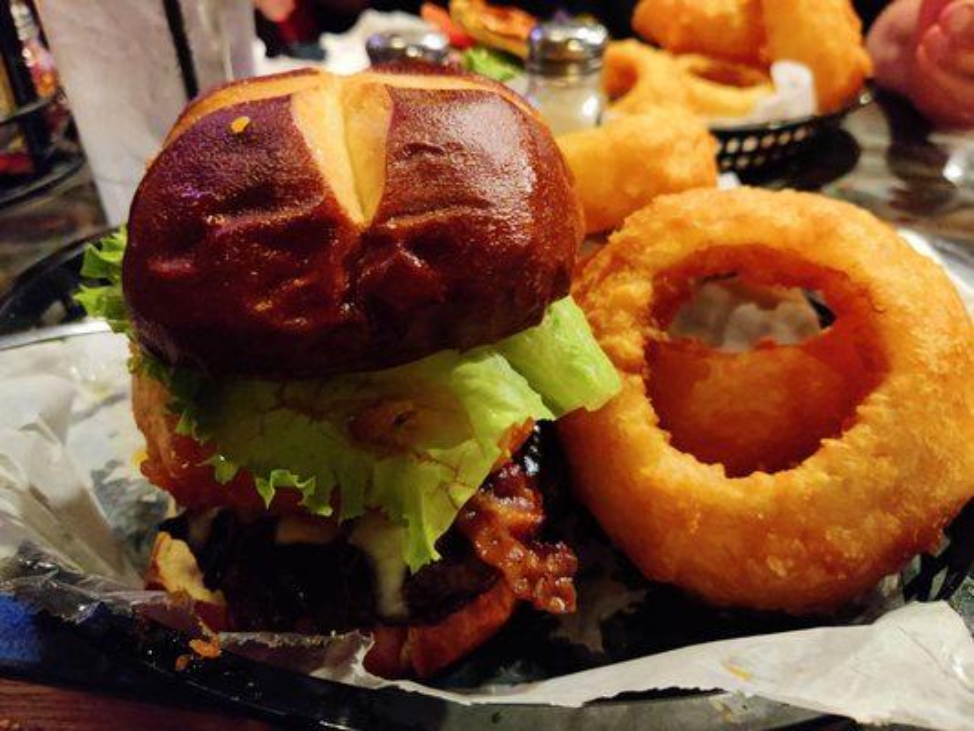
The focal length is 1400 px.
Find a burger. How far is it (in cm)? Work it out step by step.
Position in the image: (353, 355)
Edges: (331, 75), (381, 673)
Apparent span = √((381 − 331)² + (673 − 75)²) = 600 px
Actual span ≈ 15.5 cm
Distance = focal length × actual span / apparent span = 1400 × 15.5 / 600 = 36.2 cm
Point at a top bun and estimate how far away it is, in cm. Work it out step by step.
Position in the image: (346, 225)
Edges: (127, 258), (572, 192)
Apparent span = √((572 − 127)² + (258 − 192)²) = 450 px
Actual span ≈ 11.3 cm
Distance = focal length × actual span / apparent span = 1400 × 11.3 / 450 = 35.2 cm
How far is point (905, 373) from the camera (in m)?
0.391
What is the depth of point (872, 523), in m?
0.381
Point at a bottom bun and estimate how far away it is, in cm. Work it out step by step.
Position in the image: (388, 638)
Edges: (147, 576), (483, 642)
Apparent span = √((483 − 147)² + (642 − 576)²) = 342 px
Actual span ≈ 9.5 cm
Distance = focal length × actual span / apparent span = 1400 × 9.5 / 342 = 38.9 cm
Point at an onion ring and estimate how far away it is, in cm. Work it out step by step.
Position in the image: (678, 83)
Edges: (603, 74), (772, 92)
Apparent span = √((772 − 603)² + (92 − 74)²) = 170 px
Actual span ≈ 8.2 cm
Distance = focal length × actual span / apparent span = 1400 × 8.2 / 170 = 67.5 cm
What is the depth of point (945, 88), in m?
0.725
